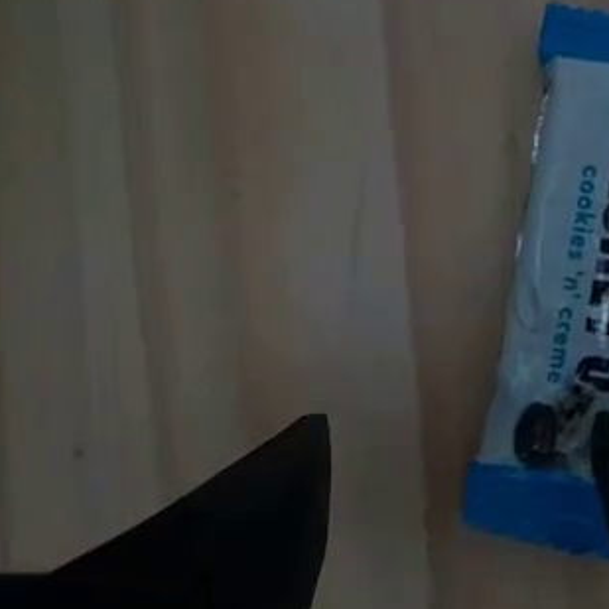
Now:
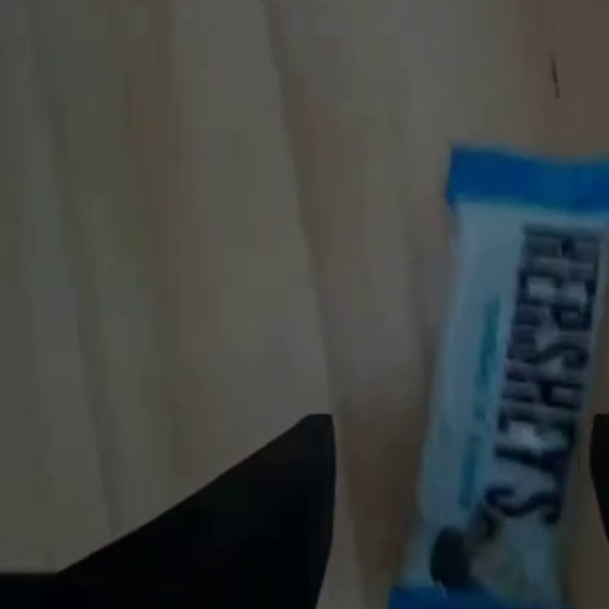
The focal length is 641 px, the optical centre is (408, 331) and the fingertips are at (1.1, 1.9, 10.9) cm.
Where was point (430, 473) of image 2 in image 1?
[516, 346]
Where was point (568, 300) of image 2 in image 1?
out of view
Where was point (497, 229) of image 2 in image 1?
[597, 89]
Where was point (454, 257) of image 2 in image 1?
[548, 117]
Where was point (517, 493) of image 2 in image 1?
out of view
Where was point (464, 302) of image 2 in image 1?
[558, 166]
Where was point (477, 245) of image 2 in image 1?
[574, 105]
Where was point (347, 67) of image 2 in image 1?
out of view
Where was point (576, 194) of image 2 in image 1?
out of view
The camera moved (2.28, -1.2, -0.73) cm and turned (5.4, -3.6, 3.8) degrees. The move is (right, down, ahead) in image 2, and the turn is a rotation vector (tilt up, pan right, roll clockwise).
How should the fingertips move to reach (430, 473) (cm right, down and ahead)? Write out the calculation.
In image 1: (516, 346)
Lens distortion: small
Without the rotation = (516, 346) rotated by (-5.4, 3.6, -3.8) degrees = (562, 399)
Parallax in x = 562 - 430 = 132 px
Pixels from centre = 562 - 408 = 154 px
Depth = (focal length * move right - pixels from centre * move ahead) / parallax = (641 * 2.28 - 154 * (-0.73)) / 132 = (1461.48 - (-112.42)) / 132 = 1573.9 / 132 = 11.9 cm
Right of the camera = (x - centre x) * depth / focal length = (430 - 408) * 11.9 / 641 = 0.4 cm
Down from the camera = (y - centre y) * depth / focal length = (473 - 331) * 11.9 / 641 = 2.6 cm
From the fingertips = (right, down, depth) - fingertips = (0.4, 2.6, 11.9) - (1.1, 1.9, 10.9) = (-0.7, 0.7, 1.0) cm
Between the fingers? maybe
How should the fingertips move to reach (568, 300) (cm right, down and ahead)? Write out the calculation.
In image 1: out of view, so can't triangulate
Estimated depth: about 11.5 cm
Right of the camera = (x - centre x) * depth / focal length = (568 - 408) * 11.5 / 641 = 2.9 cm
Down from the camera = (y - centre y) * depth / focal length = (300 - 331) * 11.5 / 641 = -0.6 cm
From the fingertips = (right, down, depth) - fingertips = (2.9, -0.6, 11.5) - (1.1, 1.9, 10.9) = (1.8, -2.5, 0.6) cm
Between the fingers? no
